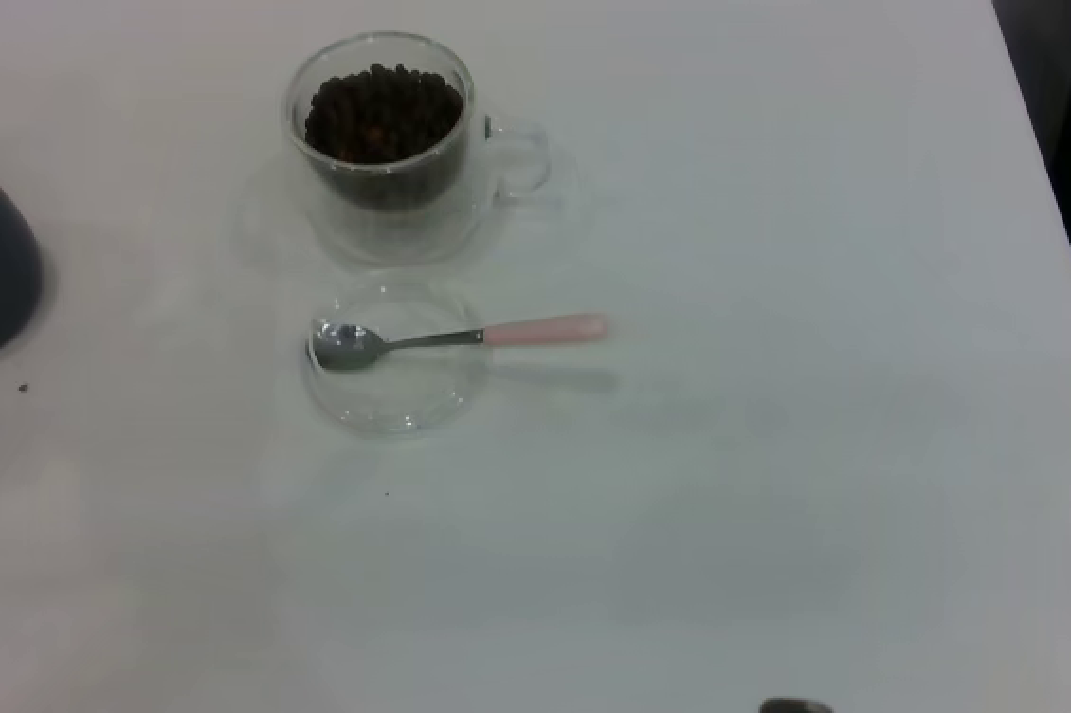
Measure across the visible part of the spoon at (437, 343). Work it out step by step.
Actual size ≈ 13.8 cm
Edges: (311, 347), (599, 338)
Apparent size = √((599 − 311)² + (347 − 338)²) = 288 px
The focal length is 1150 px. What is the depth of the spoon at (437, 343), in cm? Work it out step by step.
Depth = focal length × actual size ÷ apparent size = 1150 × 13.8 ÷ 288 = 55.1 cm
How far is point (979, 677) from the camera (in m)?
0.475
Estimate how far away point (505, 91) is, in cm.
63.4
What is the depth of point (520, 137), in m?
0.618
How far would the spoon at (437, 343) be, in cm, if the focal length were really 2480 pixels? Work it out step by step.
Depth = focal length × actual size ÷ apparent size = 2480 × 13.8 ÷ 288 = 118.8 cm
